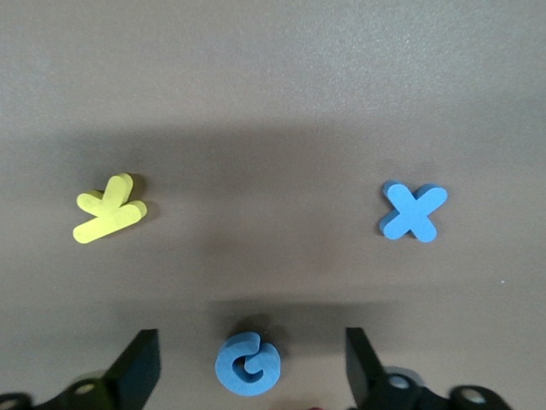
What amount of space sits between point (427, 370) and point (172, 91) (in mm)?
177

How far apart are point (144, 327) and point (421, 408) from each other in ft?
0.434

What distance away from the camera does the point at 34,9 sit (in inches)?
5.55

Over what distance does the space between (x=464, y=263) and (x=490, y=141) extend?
54 mm

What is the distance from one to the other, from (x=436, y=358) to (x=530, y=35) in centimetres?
14.6

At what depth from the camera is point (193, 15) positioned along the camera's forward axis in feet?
0.453

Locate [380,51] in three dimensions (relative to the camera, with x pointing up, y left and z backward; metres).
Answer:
(0.060, -0.042, -0.137)

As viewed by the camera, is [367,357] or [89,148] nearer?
[367,357]

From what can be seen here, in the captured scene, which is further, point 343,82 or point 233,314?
point 233,314

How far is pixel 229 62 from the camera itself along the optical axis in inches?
5.58

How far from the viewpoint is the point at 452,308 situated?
163mm

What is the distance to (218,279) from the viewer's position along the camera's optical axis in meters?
0.167

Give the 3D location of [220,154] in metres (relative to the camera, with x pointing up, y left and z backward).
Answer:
(0.022, 0.022, -0.151)

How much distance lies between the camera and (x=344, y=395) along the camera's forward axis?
0.179 meters

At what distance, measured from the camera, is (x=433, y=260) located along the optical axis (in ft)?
0.517

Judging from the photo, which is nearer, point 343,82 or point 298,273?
point 343,82

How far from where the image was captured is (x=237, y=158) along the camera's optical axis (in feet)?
0.497

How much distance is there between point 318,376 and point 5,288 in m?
0.164

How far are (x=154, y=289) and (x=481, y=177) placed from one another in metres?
0.156

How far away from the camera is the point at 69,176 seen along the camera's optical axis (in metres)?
0.158

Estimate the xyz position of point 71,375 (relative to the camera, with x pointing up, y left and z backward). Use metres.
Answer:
(-0.092, 0.108, -0.186)
